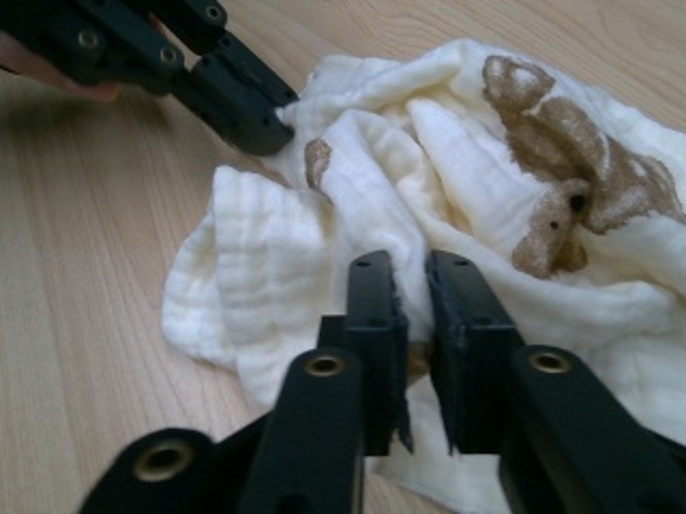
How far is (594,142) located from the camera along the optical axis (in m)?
0.109

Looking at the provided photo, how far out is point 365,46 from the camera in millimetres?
230

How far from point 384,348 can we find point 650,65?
0.651 feet

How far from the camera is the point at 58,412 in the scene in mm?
156

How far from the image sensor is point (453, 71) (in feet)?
0.485

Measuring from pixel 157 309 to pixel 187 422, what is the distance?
0.145ft

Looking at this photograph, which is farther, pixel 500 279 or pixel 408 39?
pixel 408 39

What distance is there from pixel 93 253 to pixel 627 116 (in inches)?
7.94

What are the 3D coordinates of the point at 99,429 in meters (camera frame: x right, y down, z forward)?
(-0.076, 0.054, 0.150)

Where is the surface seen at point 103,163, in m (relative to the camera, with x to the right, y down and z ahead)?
(-0.108, -0.042, 0.216)

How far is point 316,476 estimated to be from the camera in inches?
1.92

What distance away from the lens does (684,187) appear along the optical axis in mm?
123

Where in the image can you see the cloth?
(386, 161)

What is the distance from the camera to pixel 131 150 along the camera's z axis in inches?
8.57

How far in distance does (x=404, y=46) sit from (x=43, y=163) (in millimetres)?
179

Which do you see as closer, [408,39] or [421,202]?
[421,202]

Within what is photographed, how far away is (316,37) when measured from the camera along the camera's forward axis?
24.0 centimetres
